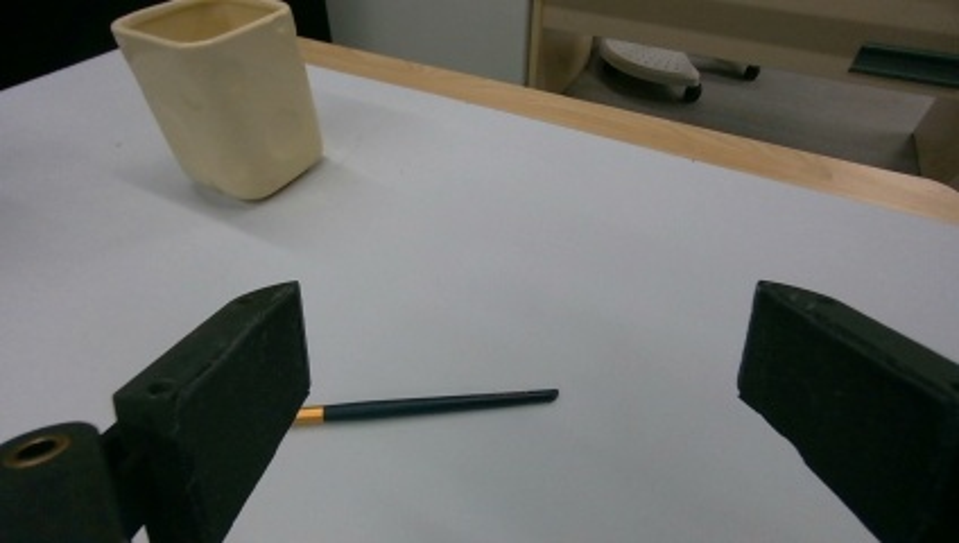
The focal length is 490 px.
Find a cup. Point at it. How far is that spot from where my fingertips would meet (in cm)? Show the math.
Where the fingertips would meet: at (517, 299), depth ≈ 11.2 cm
Cup: at (222, 91), depth ≈ 27.8 cm
Ahead = object depth − fingertip depth = 27.8 − 11.2 = 16.6 cm
Right of the fingertips ≈ -15.4 cm
Down from the fingertips ≈ -10.9 cm
Straight-line distance = √(ahead² + right² + down²) = √(16.6² + (-15.4)² + (-10.9)²) = 25.1 cm
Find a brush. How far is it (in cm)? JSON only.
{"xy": [437, 403], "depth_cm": 22.4}
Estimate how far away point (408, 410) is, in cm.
22.3
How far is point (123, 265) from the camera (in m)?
0.294
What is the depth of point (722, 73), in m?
1.891
